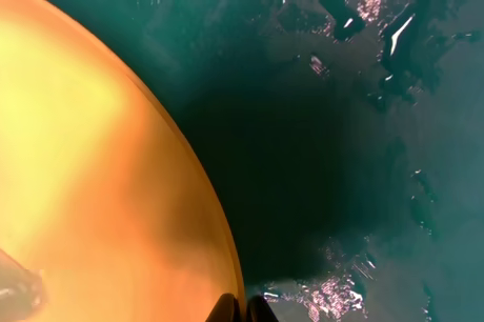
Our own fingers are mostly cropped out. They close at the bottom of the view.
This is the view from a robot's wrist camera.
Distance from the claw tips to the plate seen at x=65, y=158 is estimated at 71 mm.
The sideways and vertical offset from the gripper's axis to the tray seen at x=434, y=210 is 54 mm to the right and 26 mm up.
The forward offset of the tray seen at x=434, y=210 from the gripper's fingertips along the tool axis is 12 mm.
